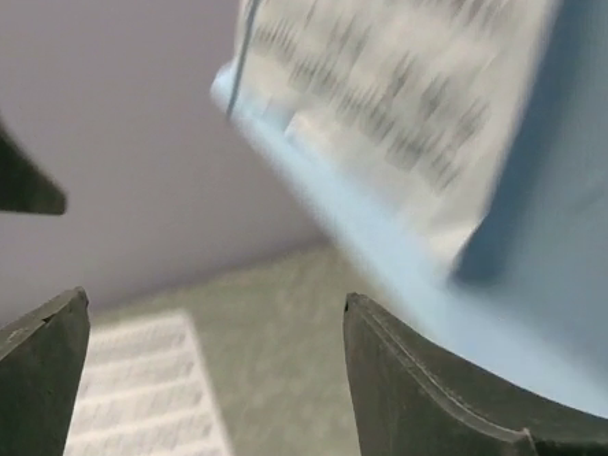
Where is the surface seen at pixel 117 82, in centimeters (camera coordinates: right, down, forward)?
(-23.0, -17.8, 70.8)

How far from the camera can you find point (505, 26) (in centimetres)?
18.6

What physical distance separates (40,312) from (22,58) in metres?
0.617

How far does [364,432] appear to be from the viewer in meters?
0.125

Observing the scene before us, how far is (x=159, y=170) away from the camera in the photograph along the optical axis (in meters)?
0.803

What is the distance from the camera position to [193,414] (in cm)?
70.2

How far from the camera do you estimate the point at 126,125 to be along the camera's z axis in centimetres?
74.4

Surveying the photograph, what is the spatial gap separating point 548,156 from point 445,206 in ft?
0.128

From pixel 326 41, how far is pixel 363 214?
8.7 centimetres

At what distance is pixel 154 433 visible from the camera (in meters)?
0.677

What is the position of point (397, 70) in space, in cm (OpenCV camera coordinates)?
(3.5, -6.1, 23.4)

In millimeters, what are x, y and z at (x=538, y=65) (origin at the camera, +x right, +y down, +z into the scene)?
(66, -46, 178)

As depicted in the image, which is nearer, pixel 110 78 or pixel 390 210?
pixel 390 210

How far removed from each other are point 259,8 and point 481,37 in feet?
0.541

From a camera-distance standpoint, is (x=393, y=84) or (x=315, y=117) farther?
(x=315, y=117)

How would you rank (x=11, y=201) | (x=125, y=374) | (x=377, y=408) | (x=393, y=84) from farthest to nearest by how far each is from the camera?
(x=125, y=374)
(x=11, y=201)
(x=393, y=84)
(x=377, y=408)

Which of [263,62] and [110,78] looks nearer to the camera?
[263,62]

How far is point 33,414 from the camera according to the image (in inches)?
4.10

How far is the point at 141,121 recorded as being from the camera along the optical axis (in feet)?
2.465

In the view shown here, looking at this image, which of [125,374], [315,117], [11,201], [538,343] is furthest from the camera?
[125,374]

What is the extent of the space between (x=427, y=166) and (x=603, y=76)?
6.7 centimetres

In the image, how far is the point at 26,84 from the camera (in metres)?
0.654

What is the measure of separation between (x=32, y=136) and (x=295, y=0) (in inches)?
20.07
